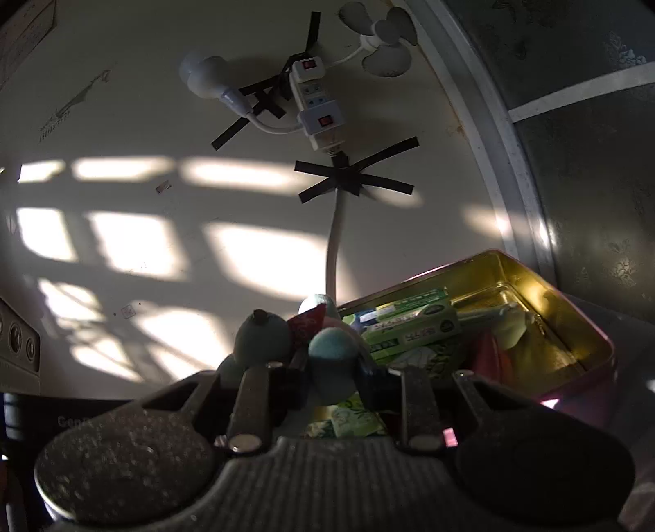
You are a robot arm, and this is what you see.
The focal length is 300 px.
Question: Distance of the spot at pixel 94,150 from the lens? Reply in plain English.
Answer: 0.432 metres from the camera.

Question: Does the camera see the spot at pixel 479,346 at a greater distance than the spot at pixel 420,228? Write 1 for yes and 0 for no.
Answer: 0

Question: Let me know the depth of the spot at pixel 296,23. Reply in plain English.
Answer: 0.418 metres, roughly.

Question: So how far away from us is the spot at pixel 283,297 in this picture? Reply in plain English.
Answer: That's 0.532 metres.

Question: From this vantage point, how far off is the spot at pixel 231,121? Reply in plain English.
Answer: 0.456 metres from the camera.

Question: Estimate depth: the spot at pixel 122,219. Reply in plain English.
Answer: The spot at pixel 122,219 sits about 0.473 metres away.

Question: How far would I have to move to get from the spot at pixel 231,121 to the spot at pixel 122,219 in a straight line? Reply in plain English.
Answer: Estimated: 0.281 metres.

